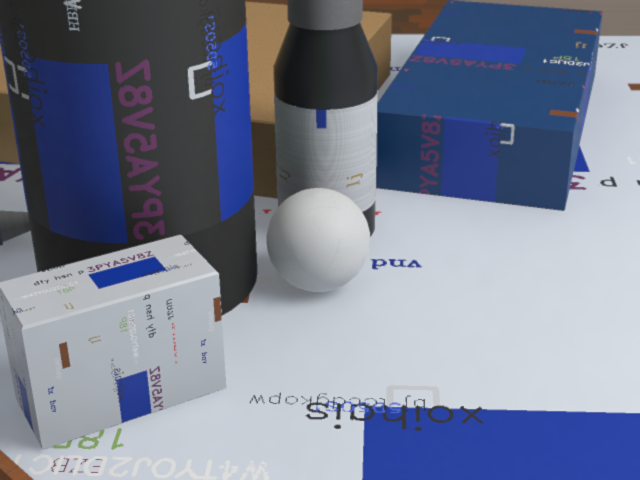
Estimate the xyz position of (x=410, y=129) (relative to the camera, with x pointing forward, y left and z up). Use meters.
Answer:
(0.487, -0.041, 0.050)

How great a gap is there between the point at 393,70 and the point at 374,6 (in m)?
2.28

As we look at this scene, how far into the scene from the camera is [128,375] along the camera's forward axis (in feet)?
1.13

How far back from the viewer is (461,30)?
58.9cm

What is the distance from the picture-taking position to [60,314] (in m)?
0.33

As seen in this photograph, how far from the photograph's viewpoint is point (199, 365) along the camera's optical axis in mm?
359

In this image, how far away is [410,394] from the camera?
366 mm

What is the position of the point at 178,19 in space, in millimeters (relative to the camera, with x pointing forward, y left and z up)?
(348, 46, 72)

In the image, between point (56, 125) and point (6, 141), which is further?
point (6, 141)

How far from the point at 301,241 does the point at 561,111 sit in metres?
0.15

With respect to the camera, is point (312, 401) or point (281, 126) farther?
point (281, 126)

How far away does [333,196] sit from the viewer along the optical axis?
1.345 ft

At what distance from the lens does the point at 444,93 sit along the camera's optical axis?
0.51 m

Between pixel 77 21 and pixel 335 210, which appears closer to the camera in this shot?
pixel 77 21

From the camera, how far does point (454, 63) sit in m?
0.54

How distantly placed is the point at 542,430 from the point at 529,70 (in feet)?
0.78

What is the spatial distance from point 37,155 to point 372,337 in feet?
0.45
